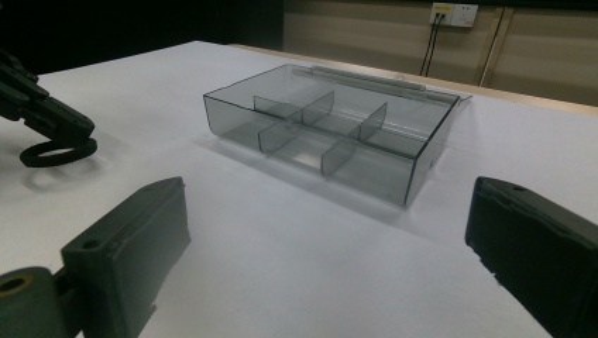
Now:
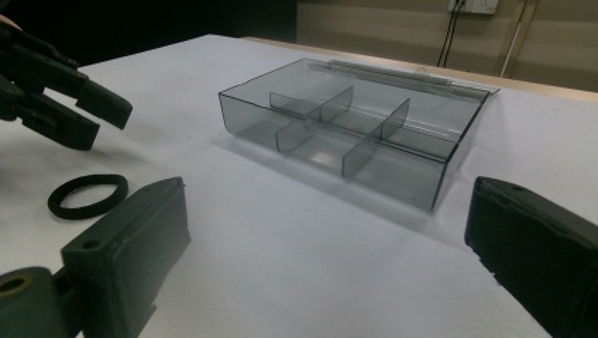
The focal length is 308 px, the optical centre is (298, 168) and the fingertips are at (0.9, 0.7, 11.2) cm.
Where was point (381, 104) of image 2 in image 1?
[362, 109]
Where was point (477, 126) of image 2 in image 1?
[448, 128]
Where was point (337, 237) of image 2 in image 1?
[316, 231]
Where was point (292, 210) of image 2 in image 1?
[274, 206]
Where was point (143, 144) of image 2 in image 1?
[128, 144]
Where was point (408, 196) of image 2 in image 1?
[383, 192]
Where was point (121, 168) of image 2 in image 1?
[106, 167]
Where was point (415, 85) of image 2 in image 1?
[392, 90]
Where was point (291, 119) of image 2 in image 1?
[274, 120]
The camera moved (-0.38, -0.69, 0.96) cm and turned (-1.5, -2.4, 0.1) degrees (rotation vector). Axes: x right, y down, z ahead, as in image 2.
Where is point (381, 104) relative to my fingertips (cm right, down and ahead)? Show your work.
Match in image 1: (362, 109)
Lens distortion: small
With the camera's turn undone = (362, 109) rotated by (1.5, 2.4, -0.1) degrees = (376, 100)
Disparity in x = 376 − 381 = -5 px, too small to triangulate
Estimated depth ≈ 30.0 cm
Right of the camera = (x − centre x) × depth ÷ focal length = (381 − 298) × 30.0 ÷ 308 = 8.1 cm
Down from the camera = (y − centre y) × depth ÷ focal length = (104 − 168) × 30.0 ÷ 308 = -6.2 cm
From the fingertips = (right, down, depth) − fingertips = (8.1, -6.2, 30.0) − (0.9, 0.7, 11.2) = (7.2, -6.9, 18.8) cm
Between the fingers? no
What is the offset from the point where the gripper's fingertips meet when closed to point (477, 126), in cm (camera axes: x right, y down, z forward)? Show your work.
Match in image 1: (448, 128)
Lens distortion: small
With the camera's turn undone = (448, 128) rotated by (1.5, 2.4, -0.1) degrees = (465, 119)
Disparity in x = 465 − 477 = -12 px
Pixels from centre = 465 − 298 = 167 px
Depth = (focal length × move right − pixels from centre × move ahead) ÷ disparity = (308 × (-0.38) − 167 × 0.96) ÷ (-12) = (-117.04 − 160.32) ÷ (-12) = -277.36 ÷ (-12) = 23.1 cm
Right of the camera ≈ 13.6 cm
Down from the camera ≈ -3.2 cm
From the fingertips = (right, down, depth) − fingertips = (13.6, -3.2, 23.1) − (0.9, 0.7, 11.2) = (12.7, -3.9, 11.9) cm
Between the fingers? no
